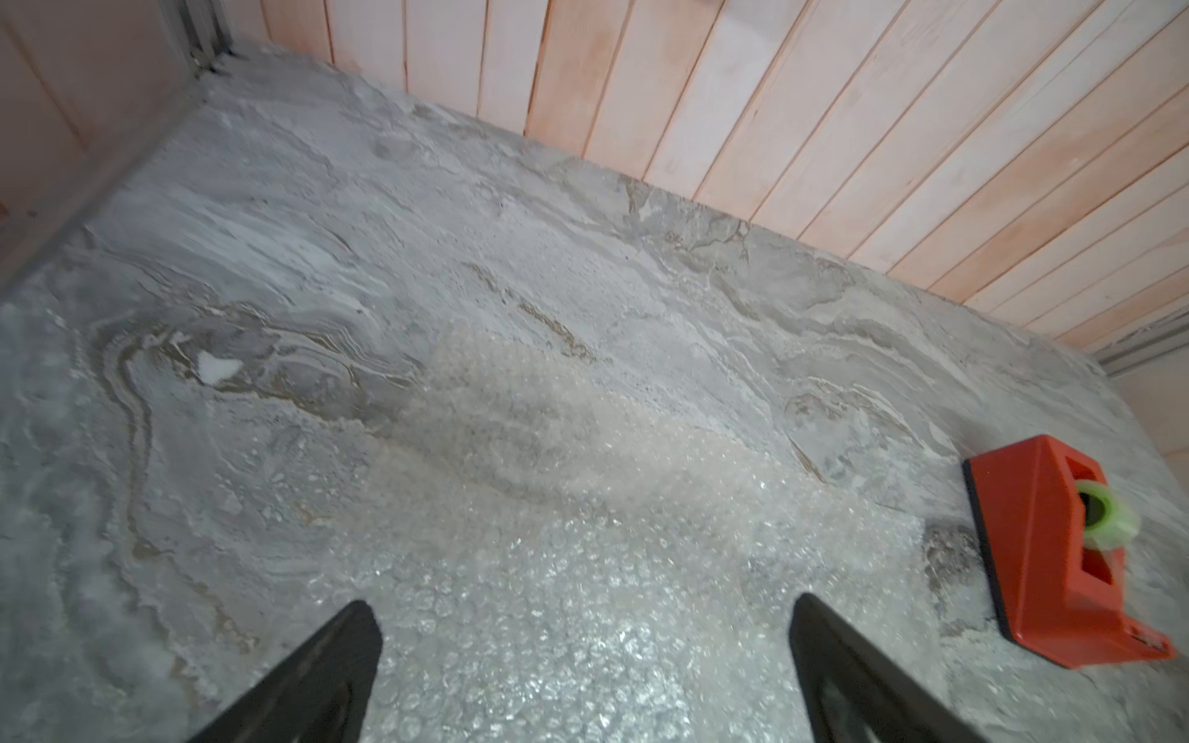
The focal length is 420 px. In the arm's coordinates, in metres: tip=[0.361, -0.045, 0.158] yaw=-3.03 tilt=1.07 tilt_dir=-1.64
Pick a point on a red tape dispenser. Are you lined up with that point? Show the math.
Red tape dispenser: pixel (1056, 552)
Going straight down, the gripper lands at: (495, 644)
Gap right in the image ≈ 0.396 m
Gap up in the image ≈ 0.056 m
Image right, in the arm's axes = (cos(yaw), sin(yaw)) = (cos(-3.03), sin(-3.03)) = (-0.994, -0.111)
Image up, in the arm's axes = (-sin(yaw), cos(yaw)) = (0.111, -0.994)
Move = gap right × image right + gap up × image up = 0.396 × (-0.994, -0.111) + 0.056 × (0.111, -0.994) = (-0.387, -0.100) m
Target = tip + move = (0.361, -0.045) + (-0.387, -0.100) = (-0.026, -0.145) m
Length of the move = √((-0.387)² + (-0.100)²) = 0.400 m
Lined up (within 0.02 m)? 0.400 ≥ 0.02, so no
